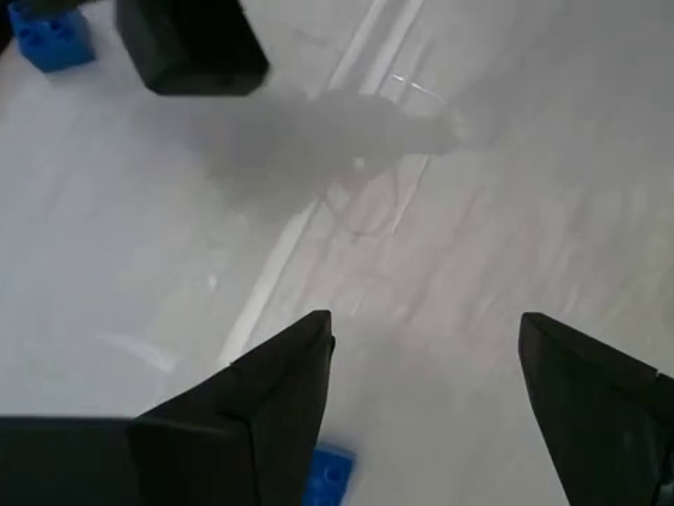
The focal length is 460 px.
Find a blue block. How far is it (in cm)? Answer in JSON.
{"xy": [55, 37], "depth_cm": 25.8}
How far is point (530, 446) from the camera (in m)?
0.251
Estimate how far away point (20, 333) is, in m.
0.247
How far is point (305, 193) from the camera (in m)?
0.269
